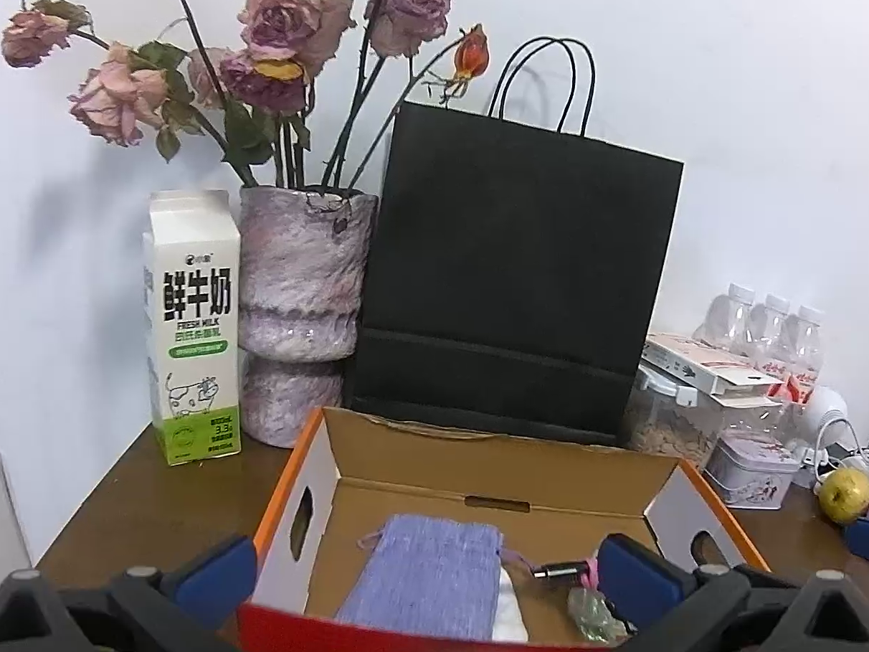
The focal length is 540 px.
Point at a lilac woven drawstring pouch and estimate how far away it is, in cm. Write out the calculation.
Position in the image: (430, 579)
Endpoints: (365, 567), (498, 586)
Apparent size = √((498 − 365)² + (586 − 567)²) = 134 px
Real size ≈ 9.2 cm
Distance from the camera = focal length × real size ÷ apparent size = 540 × 9.2 ÷ 134 = 37.1 cm
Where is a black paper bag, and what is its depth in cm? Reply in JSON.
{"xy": [518, 248], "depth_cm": 43.6}
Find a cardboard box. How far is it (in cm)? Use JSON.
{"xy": [354, 472], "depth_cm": 45.6}
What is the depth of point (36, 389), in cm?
58.3
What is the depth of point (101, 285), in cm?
53.5
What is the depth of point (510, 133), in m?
0.402
